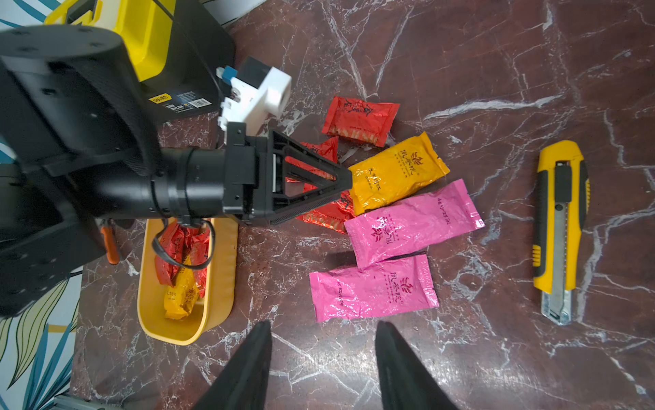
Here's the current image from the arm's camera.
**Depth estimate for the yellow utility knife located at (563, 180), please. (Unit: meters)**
About 0.22 m.

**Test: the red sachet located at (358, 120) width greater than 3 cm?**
Yes.

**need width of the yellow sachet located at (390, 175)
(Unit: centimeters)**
About 6 cm.

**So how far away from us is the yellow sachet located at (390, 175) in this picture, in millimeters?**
About 270 mm.

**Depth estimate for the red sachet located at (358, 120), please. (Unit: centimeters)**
About 31 cm.

